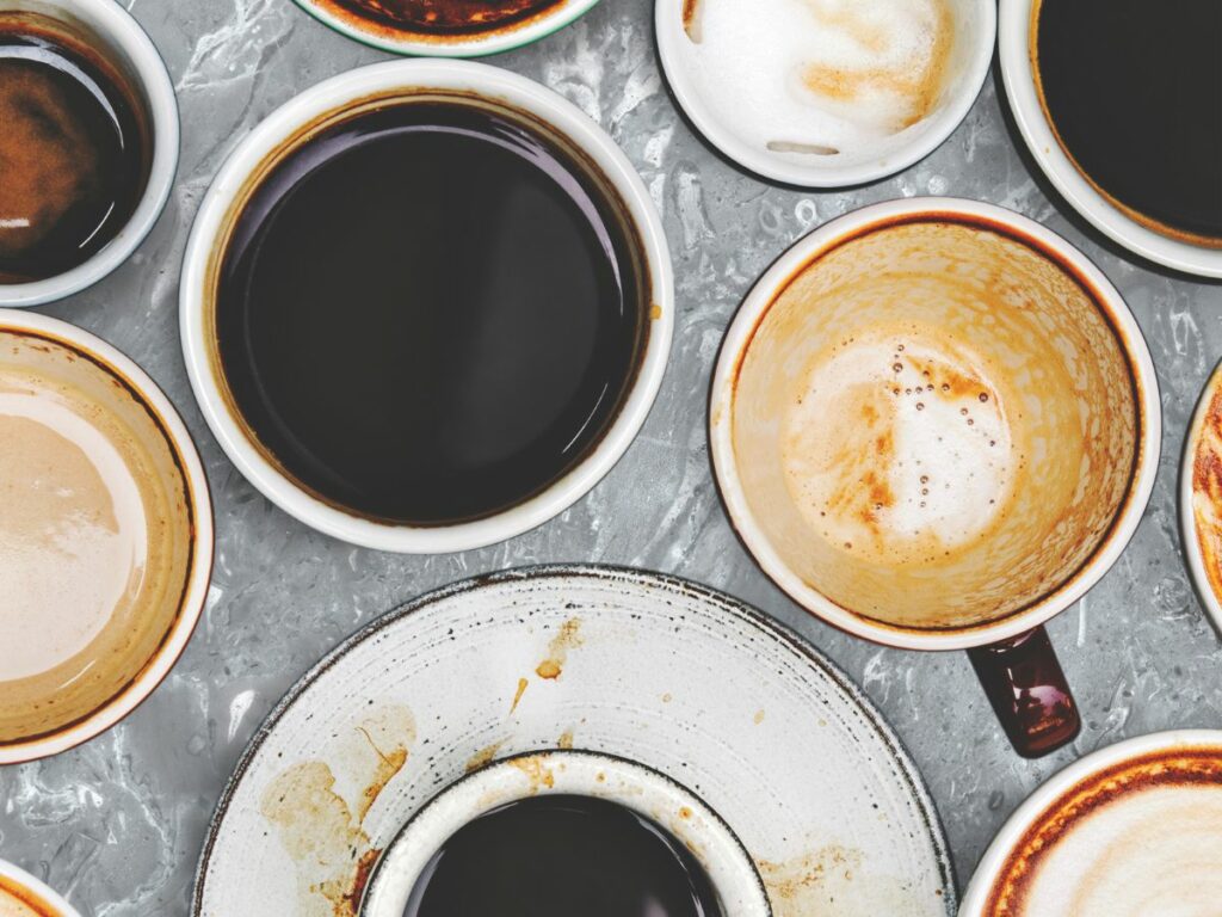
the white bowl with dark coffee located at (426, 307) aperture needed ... 10 cm
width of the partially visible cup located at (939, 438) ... 9 cm
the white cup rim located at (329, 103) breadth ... 9 cm
